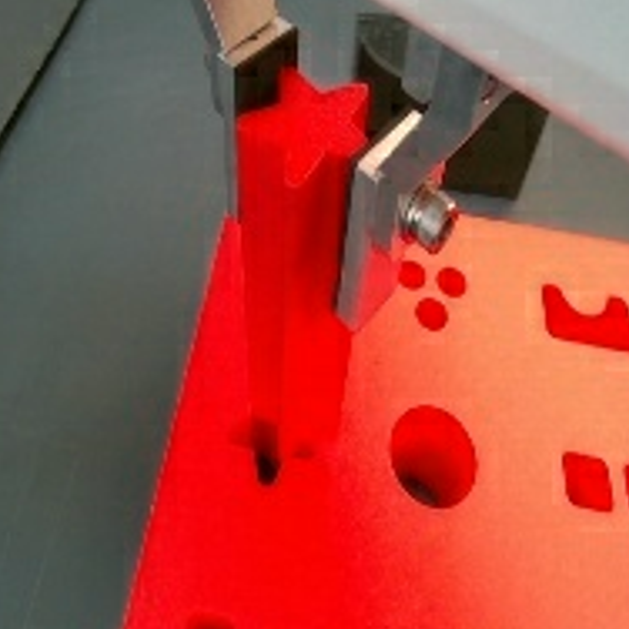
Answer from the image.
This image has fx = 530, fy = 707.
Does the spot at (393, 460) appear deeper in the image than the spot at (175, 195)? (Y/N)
N

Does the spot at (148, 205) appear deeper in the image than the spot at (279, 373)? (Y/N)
Y

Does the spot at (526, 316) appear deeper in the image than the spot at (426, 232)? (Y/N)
Y

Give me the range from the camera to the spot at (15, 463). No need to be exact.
Around 251 mm

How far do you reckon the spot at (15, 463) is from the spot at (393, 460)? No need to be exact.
Around 187 mm

